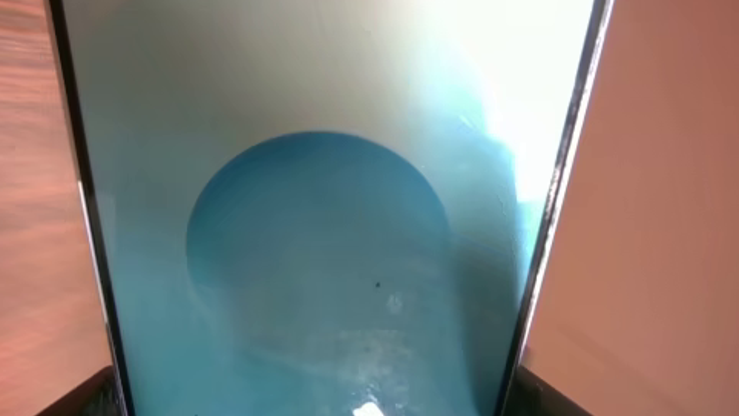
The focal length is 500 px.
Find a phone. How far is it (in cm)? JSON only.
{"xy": [325, 85], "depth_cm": 6.6}
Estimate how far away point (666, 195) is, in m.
0.721
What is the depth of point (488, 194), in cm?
7.1
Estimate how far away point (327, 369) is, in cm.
8.2
